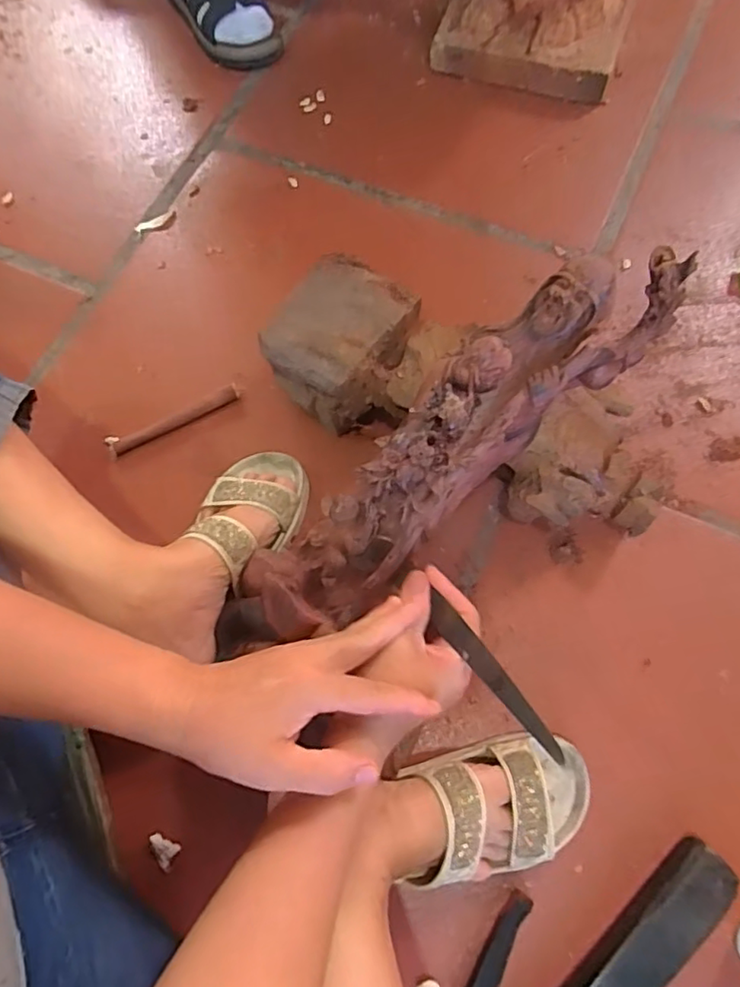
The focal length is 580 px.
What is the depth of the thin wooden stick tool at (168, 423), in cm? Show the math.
Edge pixels: (111, 449), (239, 393)
True span across the line of sight ~ 14.6 cm
Apparent span = sqrt((239 - 111)**2 + (449 - 393)**2) = 140 px
Depth = focal length * true span / apparent span = 580 * 14.6 / 140 = 60.5 cm
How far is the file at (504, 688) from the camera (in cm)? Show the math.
Edge pixels: (430, 605), (564, 763)
True span across the line of sight ~ 12.8 cm
Apparent span = sqrt((564 - 430)**2 + (763 - 605)**2) = 207 px
Depth = focal length * true span / apparent span = 580 * 12.8 / 207 = 35.9 cm
